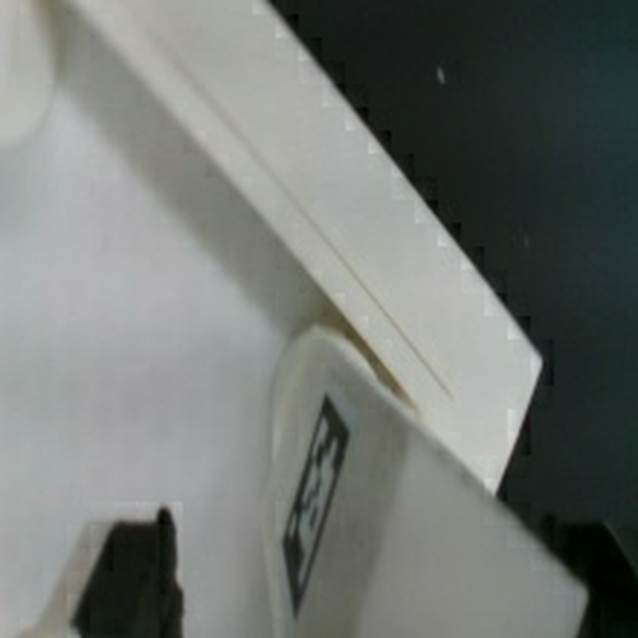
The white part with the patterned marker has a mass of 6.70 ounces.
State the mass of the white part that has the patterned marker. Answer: Its mass is 6.70 ounces.
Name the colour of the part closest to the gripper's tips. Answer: White
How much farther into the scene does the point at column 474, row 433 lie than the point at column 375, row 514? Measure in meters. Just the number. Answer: 0.066
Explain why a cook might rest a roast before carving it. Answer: Resting lets the meat hold on to more of its juices when it is cut.
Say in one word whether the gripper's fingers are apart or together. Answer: Apart
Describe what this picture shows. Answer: A blurry close-up shows smooth white parts, one bearing a black-and-white patterned marker, with a dark surface at the upper right and dark gripper tips along the bottom.
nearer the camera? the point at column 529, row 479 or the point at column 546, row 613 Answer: point at column 546, row 613
